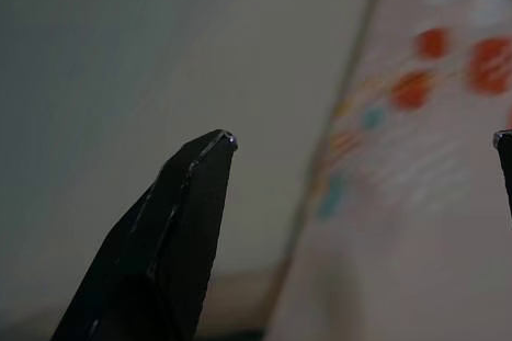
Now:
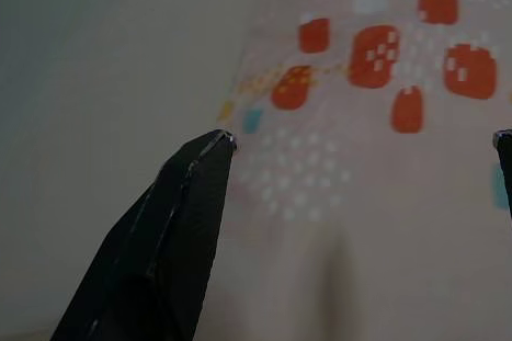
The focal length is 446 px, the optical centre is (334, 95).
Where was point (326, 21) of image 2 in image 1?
[443, 31]
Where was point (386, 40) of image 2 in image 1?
[504, 51]
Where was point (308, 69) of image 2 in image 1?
[426, 75]
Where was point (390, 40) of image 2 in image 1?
[508, 51]
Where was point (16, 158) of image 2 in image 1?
[145, 139]
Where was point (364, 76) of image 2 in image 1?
[482, 83]
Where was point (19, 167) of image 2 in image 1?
[147, 147]
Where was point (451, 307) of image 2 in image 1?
out of view
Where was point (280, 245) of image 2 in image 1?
[399, 233]
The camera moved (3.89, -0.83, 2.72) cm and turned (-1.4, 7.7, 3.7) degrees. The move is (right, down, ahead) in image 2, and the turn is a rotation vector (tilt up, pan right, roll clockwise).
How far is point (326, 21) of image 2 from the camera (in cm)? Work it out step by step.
Same point in image 1: (443, 31)
Lens distortion: small
With the camera's turn undone = (443, 31) rotated by (1.4, -7.7, -3.7) degrees = (377, 17)
Shift in x = 377 - 326 = 51 px
Pixels from centre = 377 - 334 = 43 px
Depth = (focal length * move right - pixels from centre * move ahead) / shift = (446 * 3.89 - 43 * 2.72) / 51 = (1734.94 - 116.96) / 51 = 1617.98 / 51 = 31.7 cm
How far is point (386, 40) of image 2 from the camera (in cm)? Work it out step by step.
Same point in image 1: (504, 51)
Lens distortion: small
With the camera's turn undone = (504, 51) rotated by (1.4, -7.7, -3.7) degrees = (435, 33)
Shift in x = 435 - 386 = 49 px
Pixels from centre = 435 - 334 = 101 px
Depth = (focal length * move right - pixels from centre * move ahead) / shift = (446 * 3.89 - 101 * 2.72) / 49 = (1734.94 - 274.72) / 49 = 1460.22 / 49 = 29.8 cm
